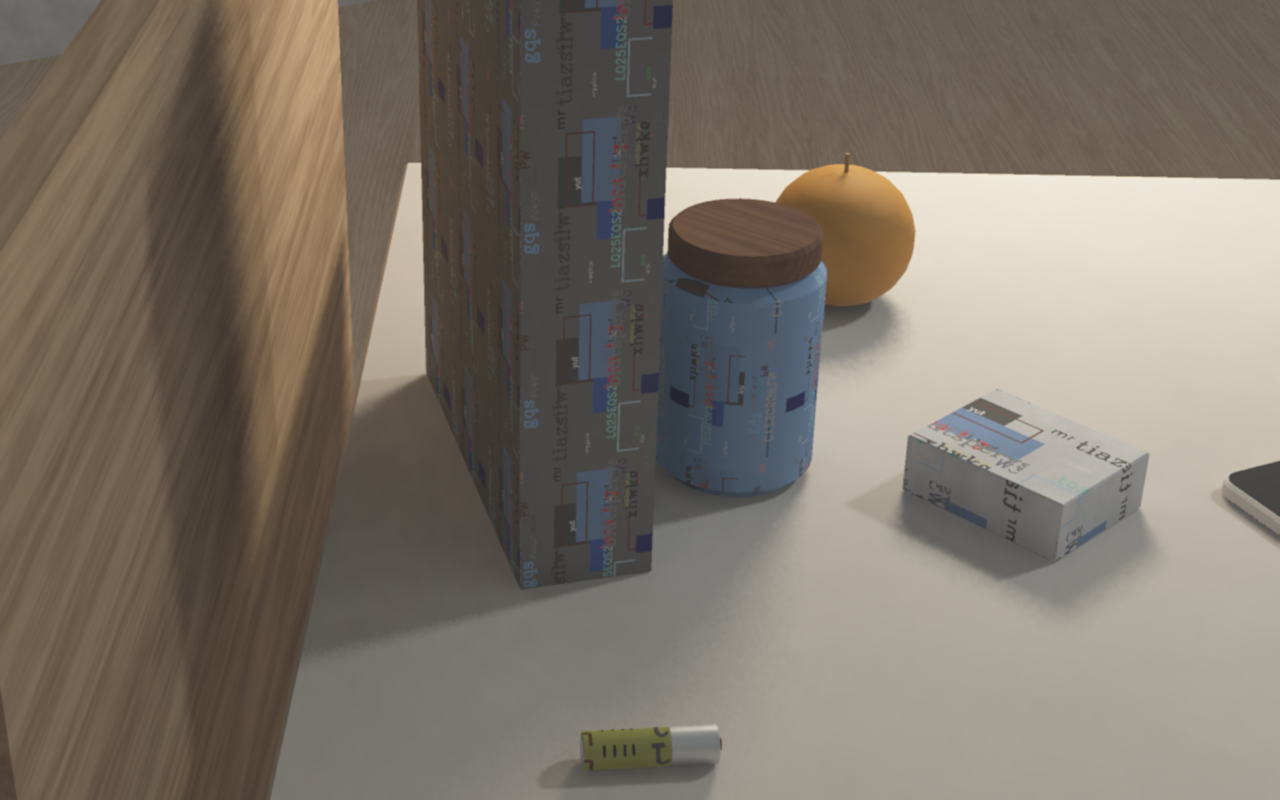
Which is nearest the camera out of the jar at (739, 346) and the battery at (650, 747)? The battery.
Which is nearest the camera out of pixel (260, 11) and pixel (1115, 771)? Pixel (1115, 771).
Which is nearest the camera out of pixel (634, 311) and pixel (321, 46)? Pixel (634, 311).
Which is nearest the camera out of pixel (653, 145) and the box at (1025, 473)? Pixel (653, 145).
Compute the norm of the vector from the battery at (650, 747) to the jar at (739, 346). 0.205 m.
